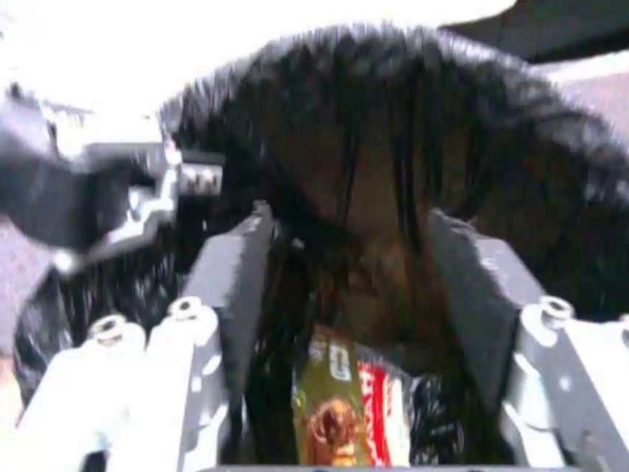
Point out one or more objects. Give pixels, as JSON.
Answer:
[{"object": "red snack wrapper", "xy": [379, 421]}, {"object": "gold-brown bar wrapper", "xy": [326, 417]}]

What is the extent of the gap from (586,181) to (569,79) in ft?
2.42

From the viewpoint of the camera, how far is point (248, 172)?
0.691 ft

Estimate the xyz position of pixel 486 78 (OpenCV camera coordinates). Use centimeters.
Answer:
(8.6, -5.8, 17.3)

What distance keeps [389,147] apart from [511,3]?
56.1 cm

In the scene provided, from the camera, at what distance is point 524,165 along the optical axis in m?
0.18

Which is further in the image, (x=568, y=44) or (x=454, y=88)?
(x=568, y=44)

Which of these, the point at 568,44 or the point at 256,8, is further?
the point at 568,44

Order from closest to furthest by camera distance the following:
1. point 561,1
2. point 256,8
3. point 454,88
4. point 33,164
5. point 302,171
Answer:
point 33,164 → point 454,88 → point 302,171 → point 256,8 → point 561,1

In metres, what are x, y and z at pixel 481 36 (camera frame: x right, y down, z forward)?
(0.312, -0.279, 0.648)

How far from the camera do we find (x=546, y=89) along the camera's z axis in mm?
161

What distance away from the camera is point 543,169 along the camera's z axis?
0.17 meters

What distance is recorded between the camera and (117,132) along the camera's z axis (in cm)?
14.2

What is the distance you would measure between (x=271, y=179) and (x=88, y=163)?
4.10 inches

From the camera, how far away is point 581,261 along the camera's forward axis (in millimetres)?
163

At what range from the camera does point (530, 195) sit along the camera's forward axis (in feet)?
0.59

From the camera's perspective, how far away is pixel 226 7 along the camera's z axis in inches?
16.65

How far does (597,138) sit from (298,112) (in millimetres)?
145
